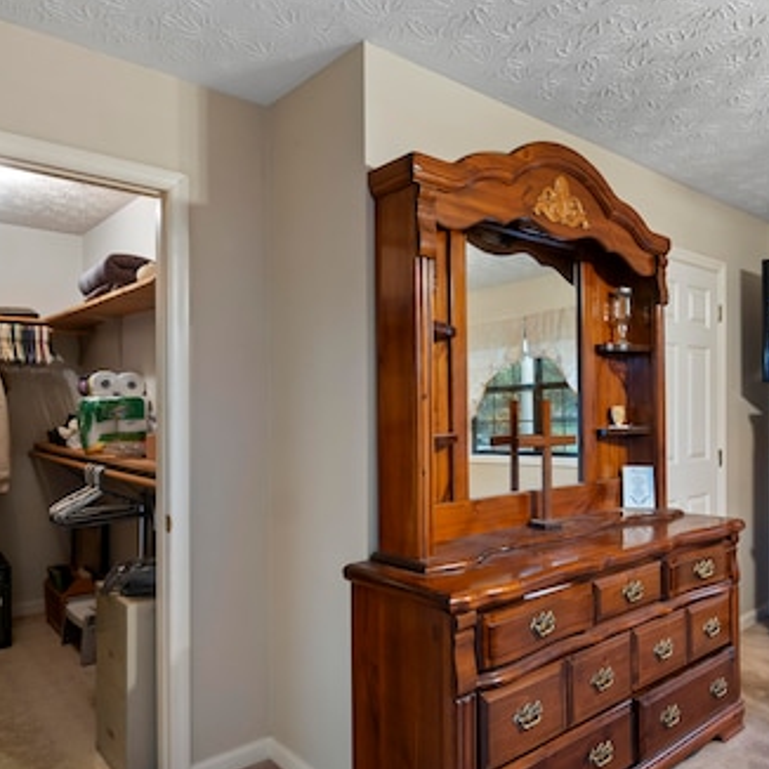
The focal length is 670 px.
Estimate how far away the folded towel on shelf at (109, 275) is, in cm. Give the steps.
Endpoints: (77, 285), (149, 259)
True span ≈ 39.0 cm
Apparent span = √((149 − 77)² + (285 − 259)²) = 77 px
Distance from the camera = focal length × true span ÷ apparent span = 670 × 39.0 ÷ 77 = 339.4 cm
